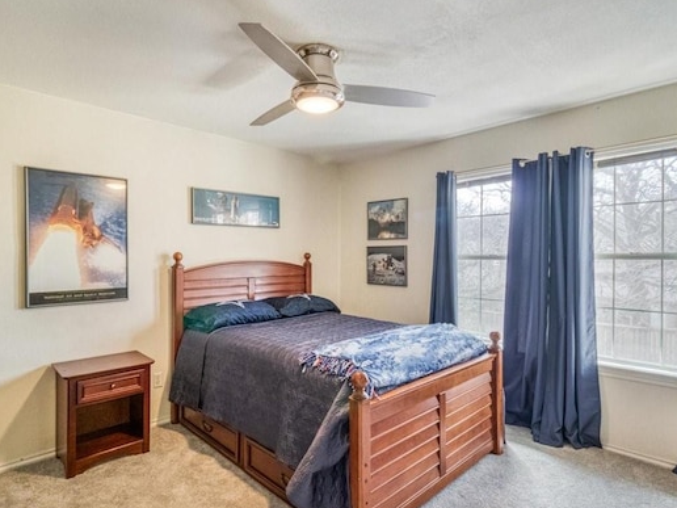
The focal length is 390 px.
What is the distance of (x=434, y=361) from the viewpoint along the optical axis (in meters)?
2.35

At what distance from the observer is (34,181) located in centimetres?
275

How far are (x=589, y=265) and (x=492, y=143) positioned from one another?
1357mm

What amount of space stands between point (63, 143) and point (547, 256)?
3795 mm

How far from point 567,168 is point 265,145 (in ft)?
9.18

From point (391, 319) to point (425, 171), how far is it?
166cm

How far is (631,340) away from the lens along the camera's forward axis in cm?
297

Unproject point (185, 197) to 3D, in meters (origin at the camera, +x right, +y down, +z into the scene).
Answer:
(-1.40, -0.51, 3.58)

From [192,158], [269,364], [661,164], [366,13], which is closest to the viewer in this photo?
[366,13]

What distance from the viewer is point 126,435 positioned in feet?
9.46

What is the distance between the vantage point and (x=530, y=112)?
327 cm

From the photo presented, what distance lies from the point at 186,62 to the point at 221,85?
0.34 meters

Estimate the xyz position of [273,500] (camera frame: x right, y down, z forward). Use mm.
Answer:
(-381, 1441, 2269)

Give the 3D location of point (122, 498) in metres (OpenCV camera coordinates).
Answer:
(-1.28, 1.45, 2.28)

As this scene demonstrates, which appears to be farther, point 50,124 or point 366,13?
point 50,124

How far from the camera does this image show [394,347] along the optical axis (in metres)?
2.38

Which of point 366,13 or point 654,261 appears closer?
point 366,13

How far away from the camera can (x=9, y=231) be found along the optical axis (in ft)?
8.75

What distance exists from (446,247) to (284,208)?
180cm

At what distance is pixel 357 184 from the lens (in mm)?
4808

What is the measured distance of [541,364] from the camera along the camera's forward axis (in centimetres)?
314

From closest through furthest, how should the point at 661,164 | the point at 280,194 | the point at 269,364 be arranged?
the point at 269,364, the point at 661,164, the point at 280,194
